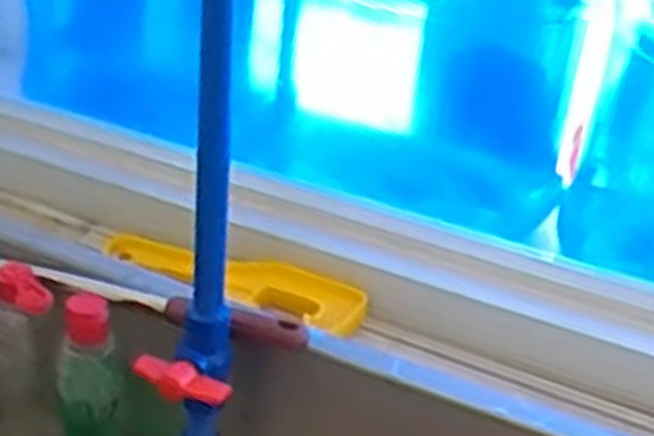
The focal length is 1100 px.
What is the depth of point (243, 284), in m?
0.784
